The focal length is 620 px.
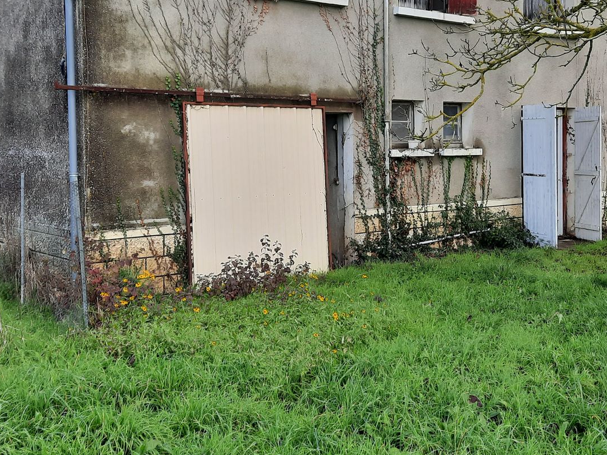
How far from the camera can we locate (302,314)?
20.1ft

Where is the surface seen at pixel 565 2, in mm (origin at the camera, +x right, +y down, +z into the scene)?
(4969, -4253, 11202)

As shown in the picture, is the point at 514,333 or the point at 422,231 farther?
the point at 422,231

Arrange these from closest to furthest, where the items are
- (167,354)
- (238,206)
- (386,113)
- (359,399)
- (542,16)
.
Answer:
(359,399)
(167,354)
(542,16)
(238,206)
(386,113)

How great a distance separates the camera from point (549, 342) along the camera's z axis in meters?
5.35

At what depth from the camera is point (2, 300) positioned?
716 cm

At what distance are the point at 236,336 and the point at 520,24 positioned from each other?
14.9 ft

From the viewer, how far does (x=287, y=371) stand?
4.79m

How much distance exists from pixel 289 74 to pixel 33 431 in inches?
205

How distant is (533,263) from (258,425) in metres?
5.93

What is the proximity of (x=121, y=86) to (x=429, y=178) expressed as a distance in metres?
4.83

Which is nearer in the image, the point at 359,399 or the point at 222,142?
the point at 359,399

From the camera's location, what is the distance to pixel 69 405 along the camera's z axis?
4.19m

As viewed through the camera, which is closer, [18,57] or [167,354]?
[167,354]

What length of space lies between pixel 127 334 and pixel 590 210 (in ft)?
28.0

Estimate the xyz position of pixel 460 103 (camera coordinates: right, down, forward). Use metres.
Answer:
(2.50, -1.99, 9.64)

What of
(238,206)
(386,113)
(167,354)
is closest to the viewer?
(167,354)

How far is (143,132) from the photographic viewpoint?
6706 mm

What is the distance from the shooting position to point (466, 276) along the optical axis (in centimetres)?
786

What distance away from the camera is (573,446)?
368cm

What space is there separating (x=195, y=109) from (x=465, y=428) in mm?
4537

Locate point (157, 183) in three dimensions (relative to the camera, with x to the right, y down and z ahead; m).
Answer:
(-1.62, -0.50, 6.84)

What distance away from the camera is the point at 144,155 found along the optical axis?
6742mm
